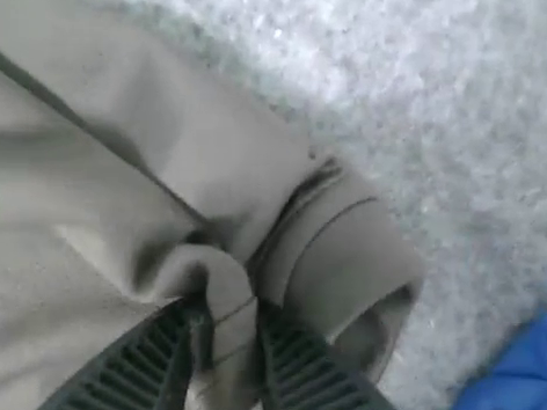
[request] Which of these two is further from the camera: the spot at pixel column 139, row 354, the spot at pixel column 436, row 256?
[reply] The spot at pixel column 436, row 256
[request] From the camera, how far is the olive shirt at pixel column 21, row 200 (centimetres)?
[reply] 11.9 centimeters
[request] Camera-to-spot at pixel column 263, row 140 range (centimetres)?
[reply] 12.0 centimeters
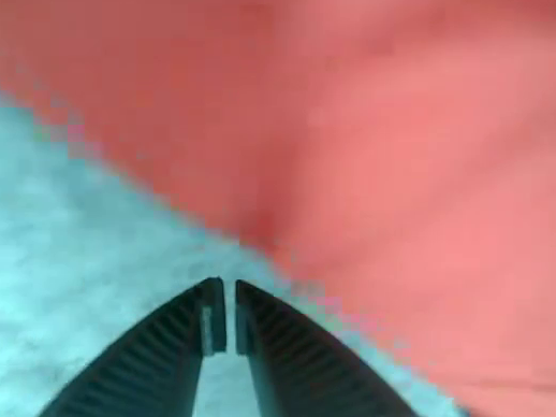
[request] Which of these two is further from the camera: the spot at pixel column 87, row 153, the spot at pixel column 139, row 361?
[reply] The spot at pixel column 87, row 153
[request] From the camera, how far is the spot at pixel column 188, row 276 (centimetres)?
[reply] 15.0 centimeters
[request] Camera-to-spot at pixel column 281, row 400 range (centimetres)?
[reply] 8.9 centimeters
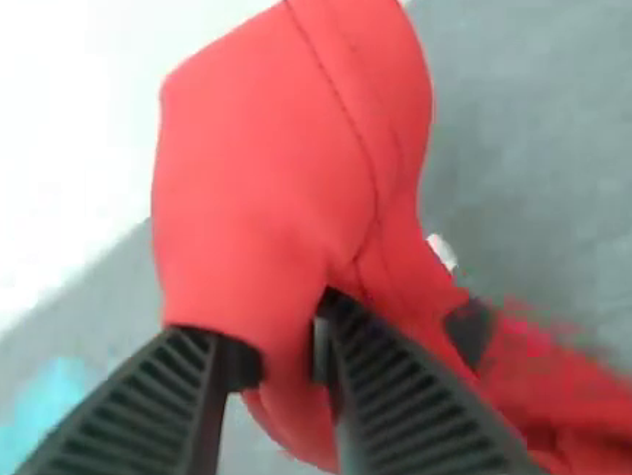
[request] Which of these two is further from the camera: the spot at pixel column 478, row 300, the spot at pixel column 361, row 337?
[reply] The spot at pixel column 478, row 300
[request] From the camera, how far is the spot at pixel column 453, row 172 (centimetres)?
[reply] 35.9 centimeters
[request] Camera-to-spot at pixel column 538, row 258 range (centimetres)?
[reply] 33.9 centimeters
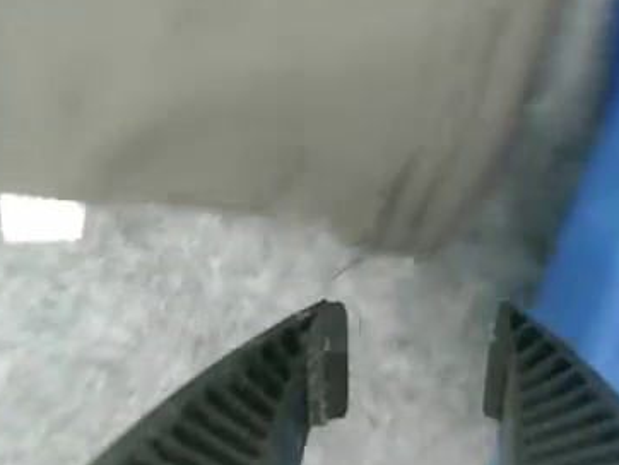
[request] Which of these two is further from the camera: the spot at pixel column 599, row 361, the spot at pixel column 255, row 255?
[reply] The spot at pixel column 255, row 255
[request] From the camera, how far is the spot at pixel column 448, row 21 (centimetres)?
[reply] 16.3 centimeters
[request] Camera-to-spot at pixel column 412, row 383 range (centimetres)?
[reply] 18.2 centimeters
